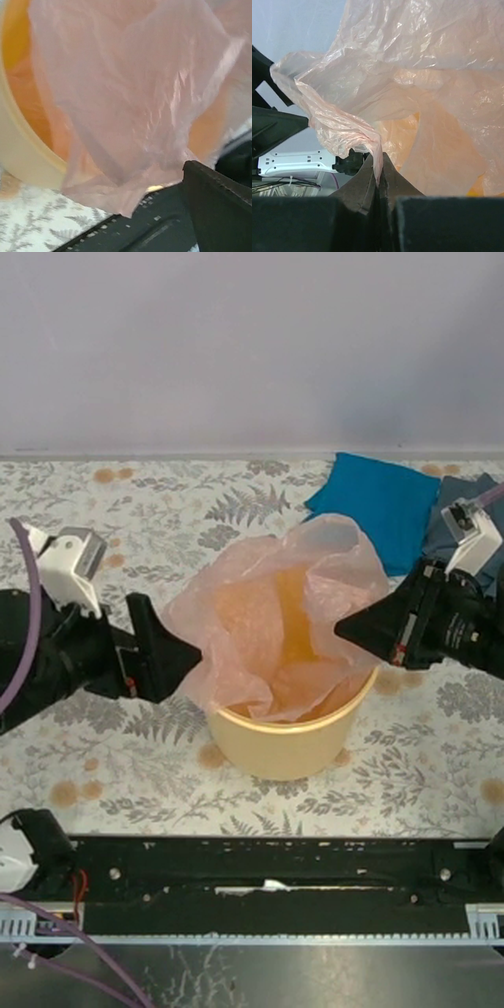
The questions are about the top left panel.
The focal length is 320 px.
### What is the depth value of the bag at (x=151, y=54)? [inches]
6.6 inches

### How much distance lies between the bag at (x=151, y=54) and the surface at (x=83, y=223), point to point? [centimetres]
37.5 centimetres

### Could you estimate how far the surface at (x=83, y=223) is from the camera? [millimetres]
483 millimetres

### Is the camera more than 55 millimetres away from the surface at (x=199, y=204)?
yes

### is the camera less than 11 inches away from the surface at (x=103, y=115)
yes

